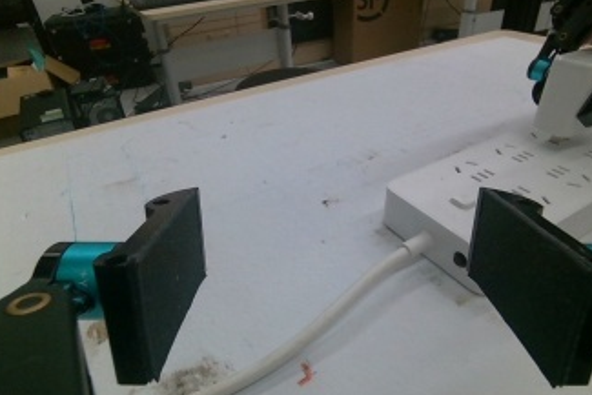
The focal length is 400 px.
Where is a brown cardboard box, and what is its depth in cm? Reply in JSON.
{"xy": [376, 13], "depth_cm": 253.9}
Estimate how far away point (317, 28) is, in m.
2.729
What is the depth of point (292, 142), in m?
0.377
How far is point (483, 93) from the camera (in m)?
0.447
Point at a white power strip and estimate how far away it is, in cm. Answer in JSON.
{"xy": [585, 175], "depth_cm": 25.1}
